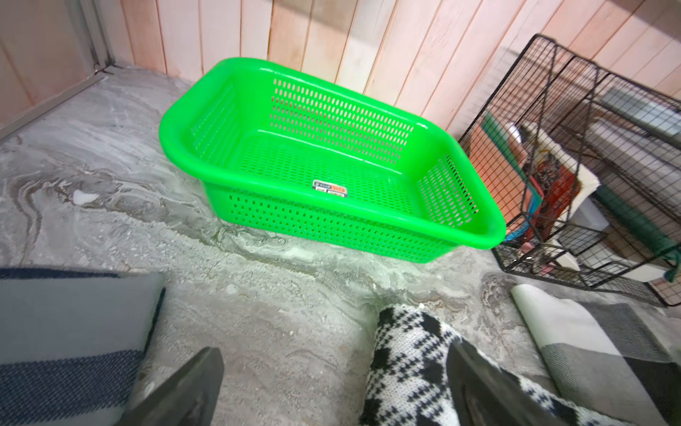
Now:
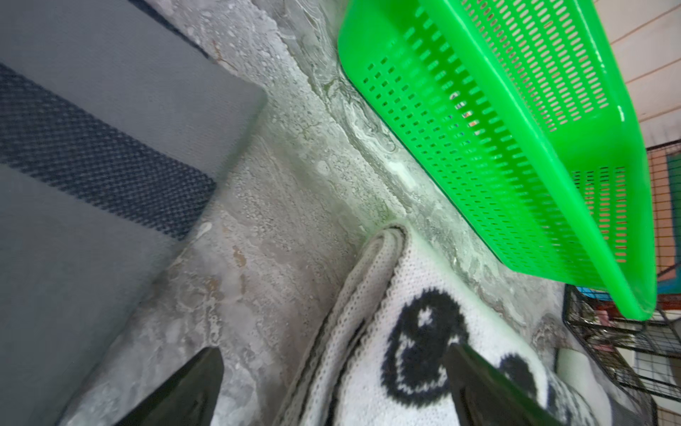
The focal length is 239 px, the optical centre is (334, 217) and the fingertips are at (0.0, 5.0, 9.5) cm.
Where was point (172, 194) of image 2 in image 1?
[109, 378]
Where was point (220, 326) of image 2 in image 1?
out of view
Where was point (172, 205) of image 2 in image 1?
[110, 384]
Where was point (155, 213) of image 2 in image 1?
[99, 398]
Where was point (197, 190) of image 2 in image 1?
[127, 364]
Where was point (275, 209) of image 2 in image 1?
[202, 341]
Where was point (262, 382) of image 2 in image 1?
out of view
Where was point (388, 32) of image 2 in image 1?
[223, 194]
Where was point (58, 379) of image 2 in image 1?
out of view
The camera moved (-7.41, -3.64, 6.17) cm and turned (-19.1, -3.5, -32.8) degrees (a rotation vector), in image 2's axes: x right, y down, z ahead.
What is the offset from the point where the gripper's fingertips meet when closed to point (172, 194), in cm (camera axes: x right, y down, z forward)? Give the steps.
In image 1: (109, 378)
Lens distortion: small
With the camera's turn undone = (109, 378) rotated by (19.1, 3.5, 32.8) degrees = (124, 160)
Shift in x = 124 - 172 = -48 px
Pixels from centre = 124 - 334 = -210 px
Depth = (focal length · move right - pixels from centre · move ahead) / shift = (239 · (-7.41) - (-210) · 6.17) / (-48) = (-1770.99 - (-1295.7)) / (-48) = -475.29 / (-48) = 9.9 cm
Right of the camera = (x - centre x) · depth / focal length = (172 - 334) · 9.9 / 239 = -6.7 cm
Down from the camera = (y - centre y) · depth / focal length = (194 - 217) · 9.9 / 239 = -1.0 cm
From the fingertips = (right, down, depth) - fingertips = (-6.7, -1.0, 9.9) - (0.0, 5.0, 9.5) = (-6.7, -6.0, 0.4) cm
Between the fingers? no
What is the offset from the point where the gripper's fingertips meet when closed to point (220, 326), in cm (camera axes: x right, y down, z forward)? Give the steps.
In image 1: out of view, so can't triangulate
Depth ≈ 12.8 cm
Right of the camera ≈ -6.2 cm
Down from the camera ≈ 5.5 cm
From the fingertips = (right, down, depth) - fingertips = (-6.2, 5.5, 12.8) - (0.0, 5.0, 9.5) = (-6.2, 0.5, 3.3) cm
Between the fingers? no
